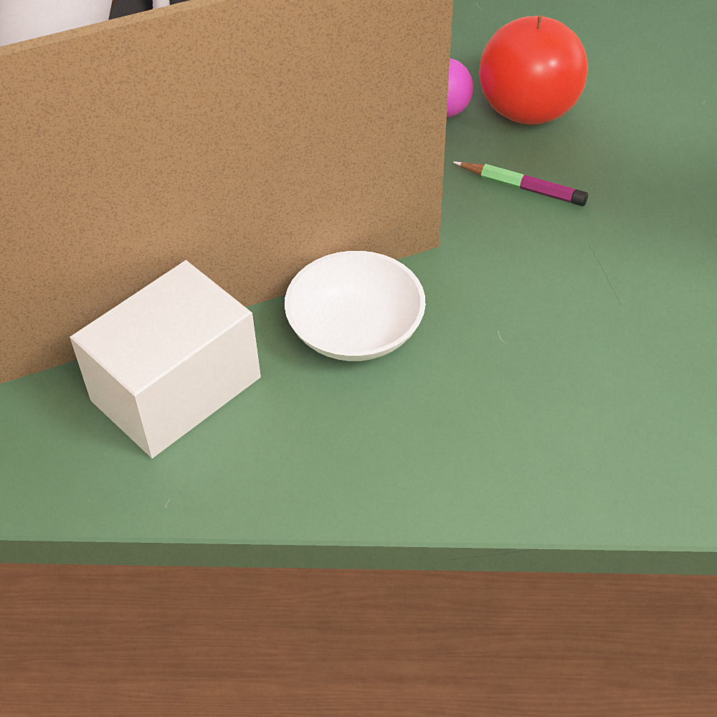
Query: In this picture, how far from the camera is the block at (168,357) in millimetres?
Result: 619mm.
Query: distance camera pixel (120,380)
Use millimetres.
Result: 610mm.
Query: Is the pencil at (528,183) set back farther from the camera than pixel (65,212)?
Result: Yes.
